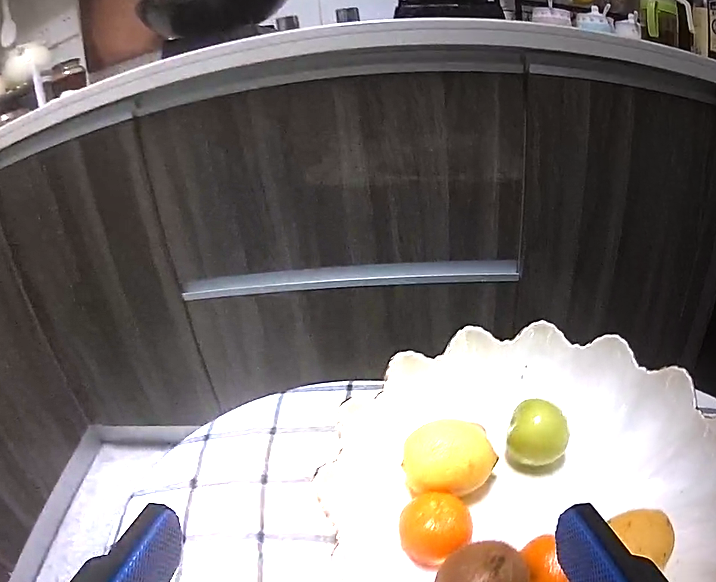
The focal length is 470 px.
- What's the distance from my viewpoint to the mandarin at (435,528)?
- Looks like 0.240 m.
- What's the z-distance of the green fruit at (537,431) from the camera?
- Maybe 0.293 m.
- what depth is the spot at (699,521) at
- I'd say 0.219 m.
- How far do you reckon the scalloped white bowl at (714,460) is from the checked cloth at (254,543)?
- approx 0.332 m
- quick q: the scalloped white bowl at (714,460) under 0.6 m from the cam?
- yes
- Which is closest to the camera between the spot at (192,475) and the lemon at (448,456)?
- Looks like the lemon at (448,456).
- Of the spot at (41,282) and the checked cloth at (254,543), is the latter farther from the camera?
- no
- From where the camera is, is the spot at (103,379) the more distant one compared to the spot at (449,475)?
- yes
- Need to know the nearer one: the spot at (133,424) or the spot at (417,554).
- The spot at (417,554) is closer.
